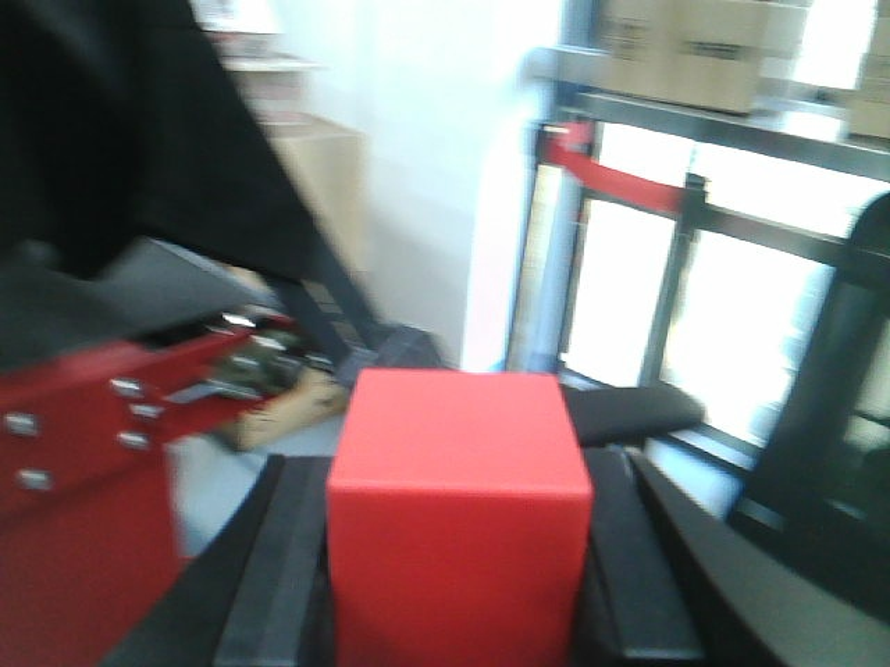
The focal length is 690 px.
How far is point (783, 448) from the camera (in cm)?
82.2
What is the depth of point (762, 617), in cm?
6.4
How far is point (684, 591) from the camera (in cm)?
7.6
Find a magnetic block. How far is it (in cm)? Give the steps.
Pixel: (462, 492)
Edges: (328, 518), (588, 518)
Size in pixels = 588 - 328 = 260 px
Physical size ≈ 3.0 cm
Distance from the camera = focal length * physical size / size in pixels = 690 * 3.0 / 260 = 8.0 cm
